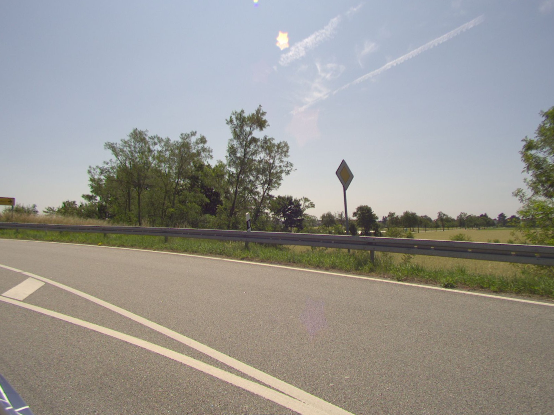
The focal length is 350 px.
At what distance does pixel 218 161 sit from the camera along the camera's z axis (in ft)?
64.1

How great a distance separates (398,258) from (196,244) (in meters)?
7.10

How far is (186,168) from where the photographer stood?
825 inches

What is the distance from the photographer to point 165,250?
1180cm

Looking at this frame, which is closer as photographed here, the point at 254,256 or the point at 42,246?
the point at 254,256

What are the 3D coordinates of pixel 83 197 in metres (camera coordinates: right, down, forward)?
(-22.86, -1.19, 40.19)

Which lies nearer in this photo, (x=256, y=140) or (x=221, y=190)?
(x=256, y=140)

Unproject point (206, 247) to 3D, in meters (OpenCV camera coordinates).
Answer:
(-2.30, 1.27, 11.28)

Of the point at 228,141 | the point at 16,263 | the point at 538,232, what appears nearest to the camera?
the point at 16,263

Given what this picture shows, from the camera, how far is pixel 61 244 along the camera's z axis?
14.9m

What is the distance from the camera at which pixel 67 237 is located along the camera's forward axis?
51.7 ft

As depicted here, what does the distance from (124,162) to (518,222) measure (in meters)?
24.1

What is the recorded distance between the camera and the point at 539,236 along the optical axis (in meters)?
11.7

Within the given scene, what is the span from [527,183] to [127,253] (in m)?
15.8

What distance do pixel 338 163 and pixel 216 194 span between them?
1529 cm

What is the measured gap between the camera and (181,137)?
2037cm

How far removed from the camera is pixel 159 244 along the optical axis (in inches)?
486

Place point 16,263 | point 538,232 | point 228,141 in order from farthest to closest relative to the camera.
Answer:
point 228,141
point 538,232
point 16,263

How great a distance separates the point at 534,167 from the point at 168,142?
22793 millimetres

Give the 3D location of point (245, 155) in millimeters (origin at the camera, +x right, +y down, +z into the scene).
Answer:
(-1744, -2782, 18918)

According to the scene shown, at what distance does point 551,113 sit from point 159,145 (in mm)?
21542

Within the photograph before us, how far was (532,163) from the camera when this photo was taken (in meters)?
12.4

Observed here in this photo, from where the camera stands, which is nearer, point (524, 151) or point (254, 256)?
point (254, 256)
